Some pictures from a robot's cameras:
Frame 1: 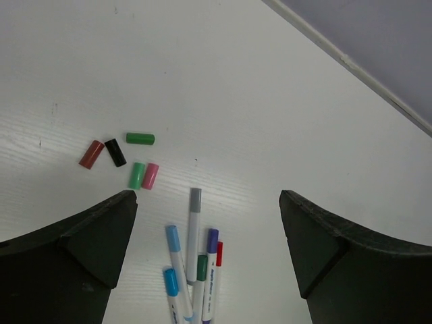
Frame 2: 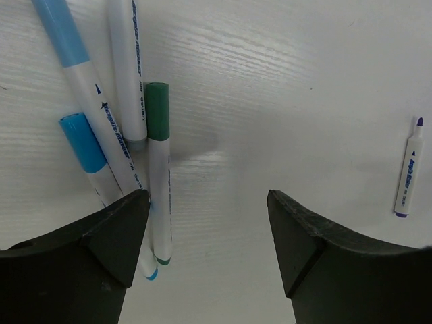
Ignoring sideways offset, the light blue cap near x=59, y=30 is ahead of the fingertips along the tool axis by 3.4 cm.
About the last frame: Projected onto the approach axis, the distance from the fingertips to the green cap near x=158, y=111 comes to 3.0 cm.
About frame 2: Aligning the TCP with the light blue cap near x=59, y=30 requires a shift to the left.
